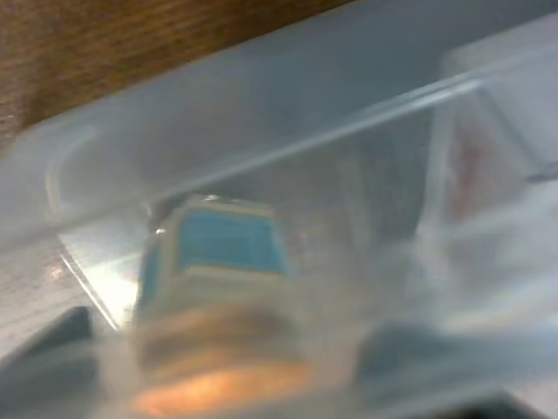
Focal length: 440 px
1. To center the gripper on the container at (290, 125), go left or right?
Right
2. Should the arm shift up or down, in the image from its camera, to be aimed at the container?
Up
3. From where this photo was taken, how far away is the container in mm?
Around 129 millimetres
